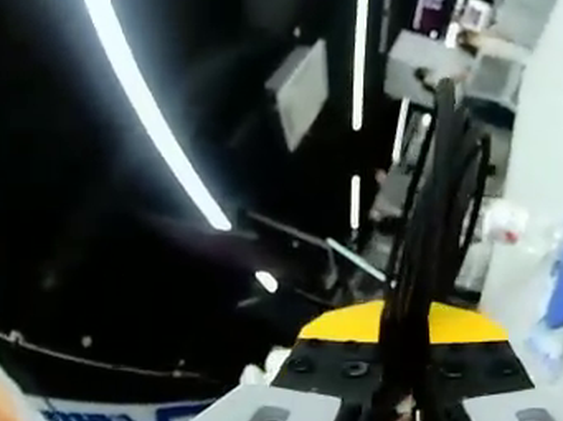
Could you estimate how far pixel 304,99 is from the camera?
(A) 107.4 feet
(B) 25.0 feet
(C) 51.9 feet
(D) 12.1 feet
D
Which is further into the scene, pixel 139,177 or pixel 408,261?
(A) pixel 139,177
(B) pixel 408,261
A
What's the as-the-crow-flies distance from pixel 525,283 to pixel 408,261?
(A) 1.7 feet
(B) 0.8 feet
A
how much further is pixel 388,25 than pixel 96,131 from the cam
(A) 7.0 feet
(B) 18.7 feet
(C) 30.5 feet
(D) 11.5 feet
A
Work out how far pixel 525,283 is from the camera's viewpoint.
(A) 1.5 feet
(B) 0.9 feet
A
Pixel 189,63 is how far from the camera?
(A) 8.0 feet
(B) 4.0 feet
A
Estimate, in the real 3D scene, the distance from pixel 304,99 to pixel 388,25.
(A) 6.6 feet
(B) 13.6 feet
A
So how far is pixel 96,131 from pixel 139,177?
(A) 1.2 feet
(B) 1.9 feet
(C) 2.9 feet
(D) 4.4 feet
B
